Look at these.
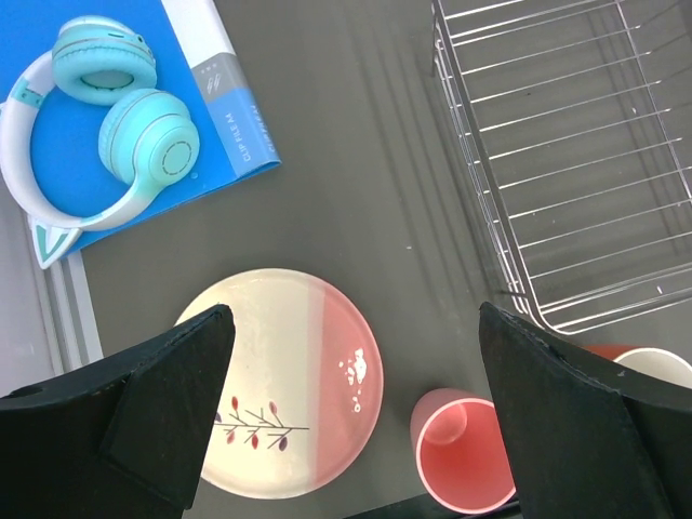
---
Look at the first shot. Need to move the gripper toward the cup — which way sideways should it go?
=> right
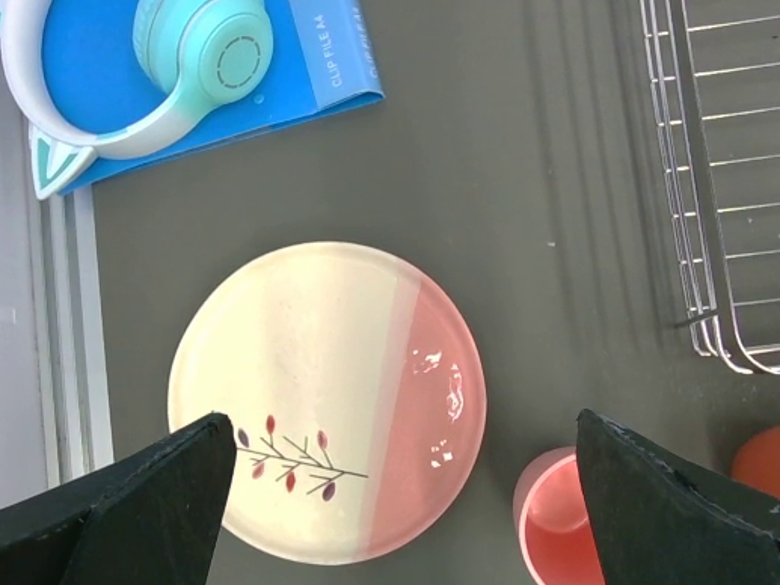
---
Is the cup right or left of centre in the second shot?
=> right
